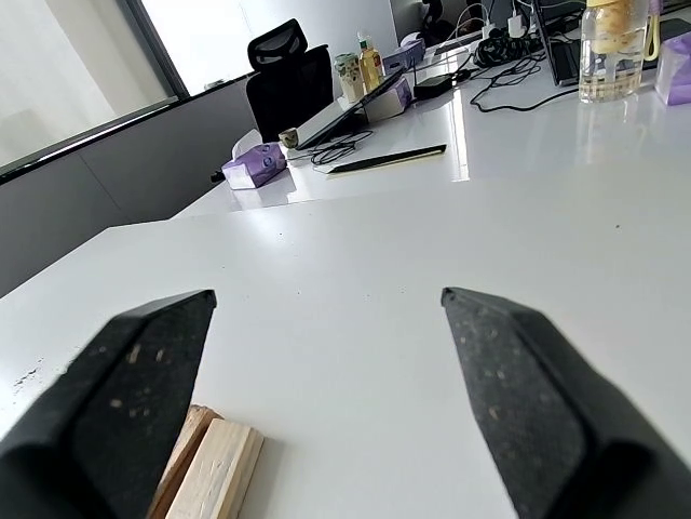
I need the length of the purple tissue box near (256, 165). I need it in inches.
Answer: 5.7in.
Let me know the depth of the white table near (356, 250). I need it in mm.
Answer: 385mm.
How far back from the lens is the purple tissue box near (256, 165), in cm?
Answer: 73.3cm.
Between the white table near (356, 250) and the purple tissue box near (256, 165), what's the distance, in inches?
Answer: 18.0in.
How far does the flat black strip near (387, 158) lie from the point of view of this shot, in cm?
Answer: 59.6cm.
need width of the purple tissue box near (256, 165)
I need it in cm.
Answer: 8.1cm.
